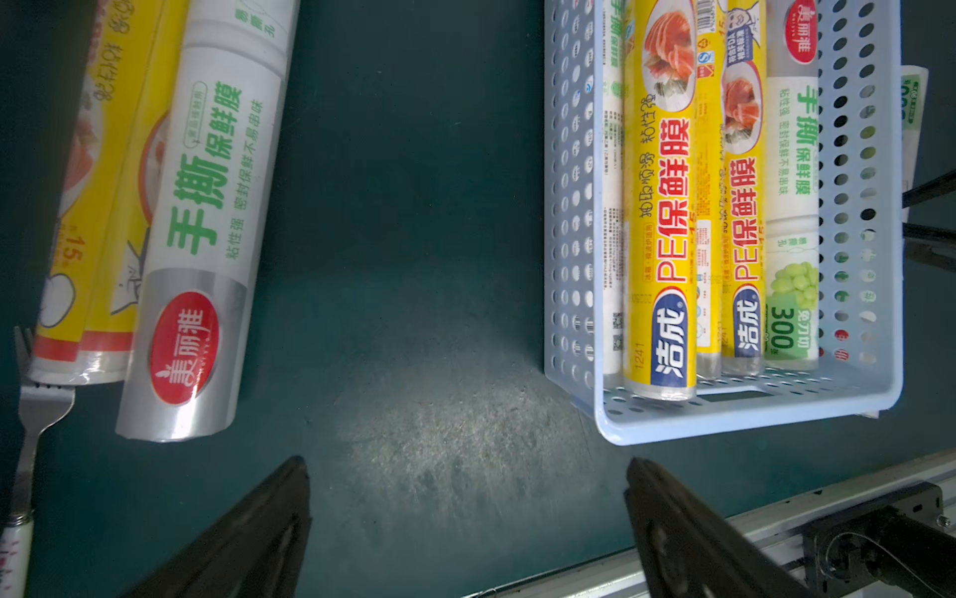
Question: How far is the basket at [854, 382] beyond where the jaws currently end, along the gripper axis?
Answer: 14 cm

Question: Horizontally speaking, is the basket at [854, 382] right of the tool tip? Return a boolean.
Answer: true

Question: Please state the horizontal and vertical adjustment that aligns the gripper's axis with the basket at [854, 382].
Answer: 29 cm to the right / 9 cm down

